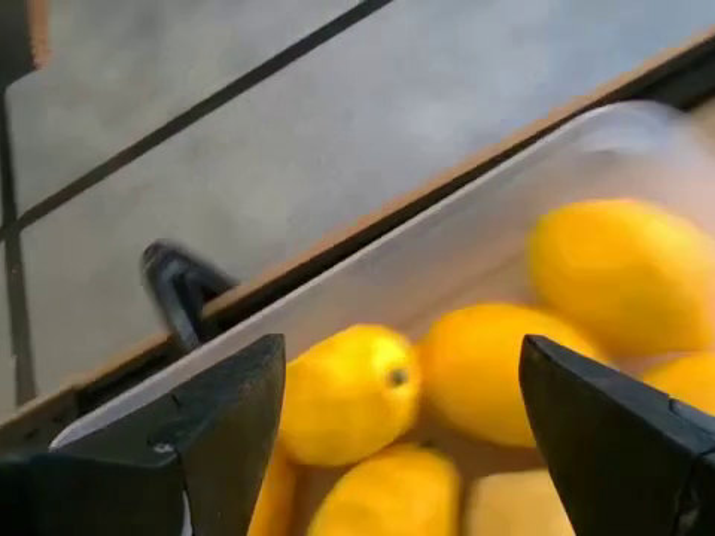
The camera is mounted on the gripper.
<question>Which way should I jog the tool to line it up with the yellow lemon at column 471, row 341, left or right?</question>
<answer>right</answer>
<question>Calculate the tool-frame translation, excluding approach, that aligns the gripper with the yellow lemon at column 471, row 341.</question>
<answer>right: 2.8 centimeters, down: 2.4 centimeters</answer>
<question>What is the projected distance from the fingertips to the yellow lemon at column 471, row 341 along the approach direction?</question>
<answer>5.3 centimeters</answer>
